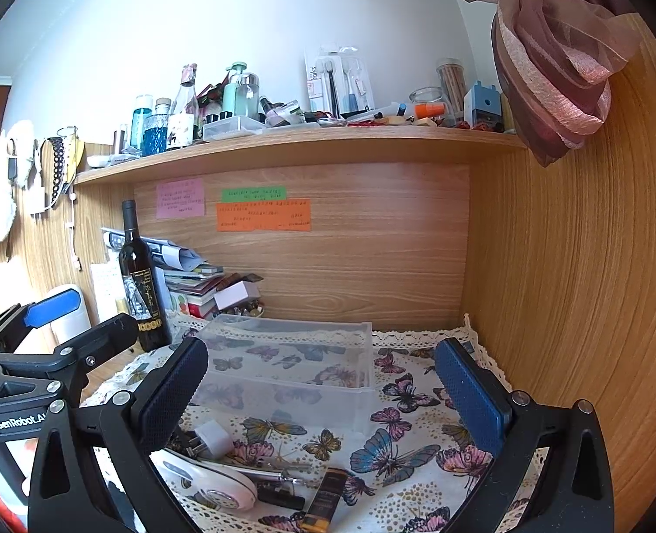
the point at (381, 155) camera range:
0.400 m
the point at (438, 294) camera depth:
0.522 m
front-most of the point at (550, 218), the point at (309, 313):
The point at (550, 218)
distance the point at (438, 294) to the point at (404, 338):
0.129 m
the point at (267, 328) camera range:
0.475 m
